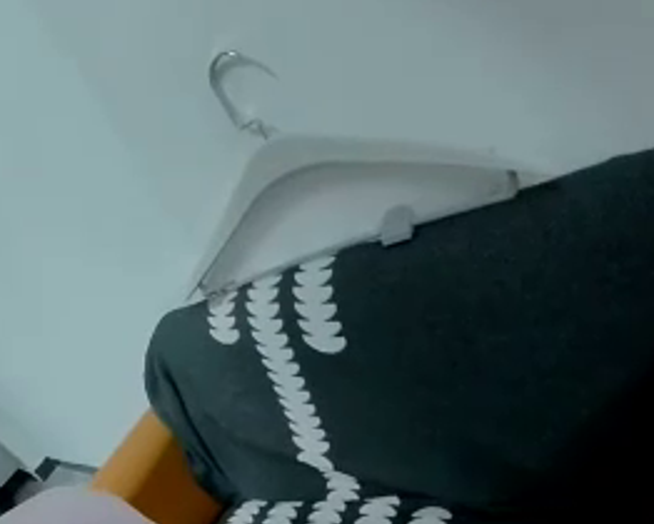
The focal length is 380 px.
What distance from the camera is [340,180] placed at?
394 mm

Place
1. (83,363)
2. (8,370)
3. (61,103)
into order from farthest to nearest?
(8,370) → (83,363) → (61,103)

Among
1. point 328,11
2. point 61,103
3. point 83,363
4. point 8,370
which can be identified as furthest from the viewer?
point 8,370

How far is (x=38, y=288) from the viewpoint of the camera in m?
0.578

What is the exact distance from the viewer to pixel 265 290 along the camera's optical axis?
442 mm

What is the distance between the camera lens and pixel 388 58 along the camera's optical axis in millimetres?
333

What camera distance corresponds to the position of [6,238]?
54.1 centimetres

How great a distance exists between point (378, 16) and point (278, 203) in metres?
0.202

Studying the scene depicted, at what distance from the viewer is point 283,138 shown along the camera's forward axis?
381 mm

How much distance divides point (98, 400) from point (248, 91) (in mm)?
715

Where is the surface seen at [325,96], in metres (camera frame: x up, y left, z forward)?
(0.152, -0.005, 0.359)

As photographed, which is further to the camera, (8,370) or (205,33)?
(8,370)

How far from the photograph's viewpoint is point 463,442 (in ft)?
1.261

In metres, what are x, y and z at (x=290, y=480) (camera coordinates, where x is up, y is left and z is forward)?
(-0.298, 0.032, 0.476)

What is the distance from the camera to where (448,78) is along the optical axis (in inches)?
12.98

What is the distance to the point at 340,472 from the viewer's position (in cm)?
44.9

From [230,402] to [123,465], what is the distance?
18.9 cm

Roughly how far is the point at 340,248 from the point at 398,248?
0.064m

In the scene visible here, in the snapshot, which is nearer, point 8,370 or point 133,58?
point 133,58

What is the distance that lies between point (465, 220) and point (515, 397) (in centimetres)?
16.7

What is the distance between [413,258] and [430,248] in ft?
0.059

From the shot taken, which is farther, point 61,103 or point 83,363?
point 83,363

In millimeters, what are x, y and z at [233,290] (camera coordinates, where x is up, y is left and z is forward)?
(-34, 114, 468)
